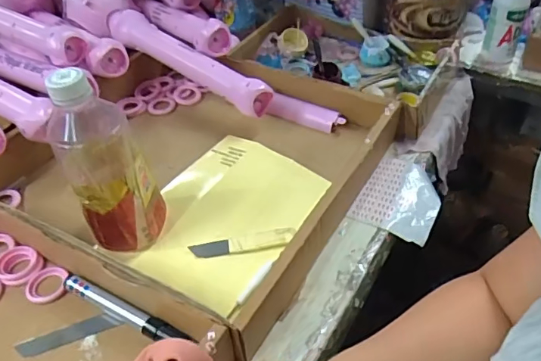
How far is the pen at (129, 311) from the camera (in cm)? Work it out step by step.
Edge pixels: (67, 277), (190, 340)
Actual size across the view ≈ 12.2 cm
Size in the image = √((190 − 67)² + (340 − 277)²) = 138 px
Focal length ≈ 480 px
Distance = focal length × actual size / size in the image = 480 × 12.2 / 138 = 42.4 cm
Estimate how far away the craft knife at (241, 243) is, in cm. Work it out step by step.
Edge pixels: (191, 252), (294, 233)
Actual size across the view ≈ 10.6 cm
Size in the image = √((294 − 191)² + (252 − 233)²) = 105 px
Distance = focal length × actual size / size in the image = 480 × 10.6 / 105 = 48.5 cm
